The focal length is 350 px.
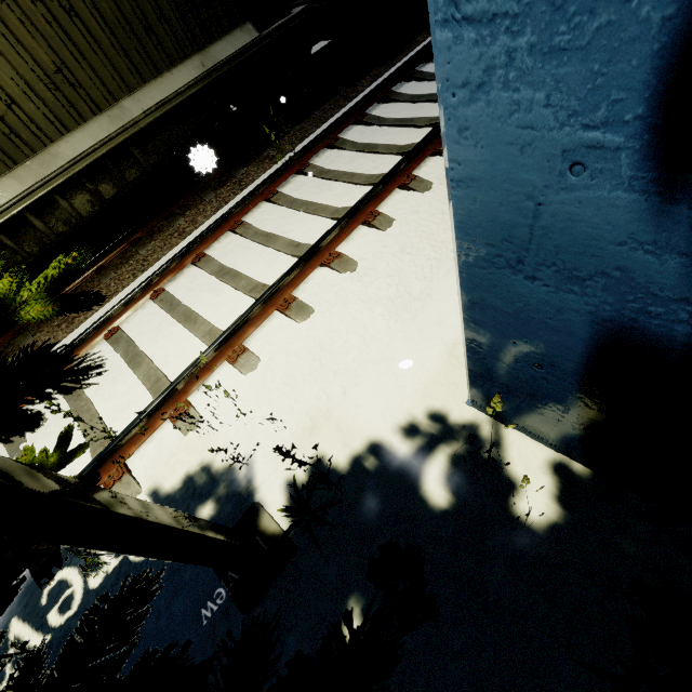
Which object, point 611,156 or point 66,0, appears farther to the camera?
point 66,0

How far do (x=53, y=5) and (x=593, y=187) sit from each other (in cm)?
699

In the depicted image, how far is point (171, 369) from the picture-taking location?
3.91 metres

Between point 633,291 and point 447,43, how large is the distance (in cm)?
94

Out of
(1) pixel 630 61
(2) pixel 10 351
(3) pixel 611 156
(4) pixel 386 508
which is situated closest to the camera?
(1) pixel 630 61

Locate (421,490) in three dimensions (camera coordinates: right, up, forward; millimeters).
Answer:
(534, -1027, 2461)

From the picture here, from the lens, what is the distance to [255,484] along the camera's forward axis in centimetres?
284

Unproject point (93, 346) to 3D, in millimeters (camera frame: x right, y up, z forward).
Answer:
(-3306, -7, 4531)

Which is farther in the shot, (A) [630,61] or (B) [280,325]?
(B) [280,325]

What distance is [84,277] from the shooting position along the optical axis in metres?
5.97

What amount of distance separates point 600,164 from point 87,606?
13.1 ft

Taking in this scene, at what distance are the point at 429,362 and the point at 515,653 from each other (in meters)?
1.91

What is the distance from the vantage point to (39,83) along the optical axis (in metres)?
4.70

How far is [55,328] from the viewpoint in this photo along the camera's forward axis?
5.51 m

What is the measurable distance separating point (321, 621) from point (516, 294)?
2266 mm

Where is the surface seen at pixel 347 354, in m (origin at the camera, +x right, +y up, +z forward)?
(0.02, -0.08, 3.30)

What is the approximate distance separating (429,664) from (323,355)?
2.32 meters

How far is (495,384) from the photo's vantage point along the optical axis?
7.14ft

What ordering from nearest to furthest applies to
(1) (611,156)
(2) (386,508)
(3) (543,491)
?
(1) (611,156) → (3) (543,491) → (2) (386,508)

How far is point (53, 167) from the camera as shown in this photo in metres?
4.97

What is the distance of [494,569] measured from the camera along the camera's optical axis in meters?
2.07

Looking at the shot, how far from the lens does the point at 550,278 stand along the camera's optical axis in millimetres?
1303

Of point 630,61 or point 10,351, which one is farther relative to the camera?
point 10,351
